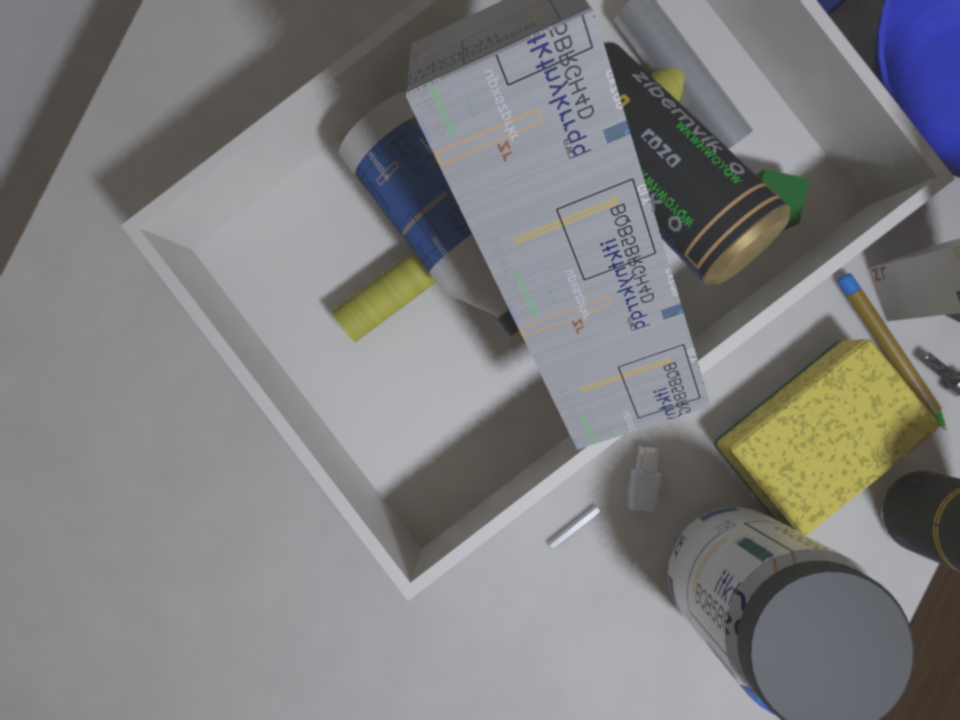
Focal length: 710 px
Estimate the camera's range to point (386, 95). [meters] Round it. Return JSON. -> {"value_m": 0.46}
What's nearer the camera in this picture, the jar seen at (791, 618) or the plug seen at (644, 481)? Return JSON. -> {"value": "jar"}
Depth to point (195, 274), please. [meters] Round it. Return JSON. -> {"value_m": 0.43}
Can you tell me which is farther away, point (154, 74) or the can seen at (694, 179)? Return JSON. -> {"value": "point (154, 74)"}
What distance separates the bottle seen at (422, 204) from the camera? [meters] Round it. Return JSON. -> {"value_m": 0.38}
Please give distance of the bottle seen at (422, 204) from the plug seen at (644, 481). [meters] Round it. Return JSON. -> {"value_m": 0.22}
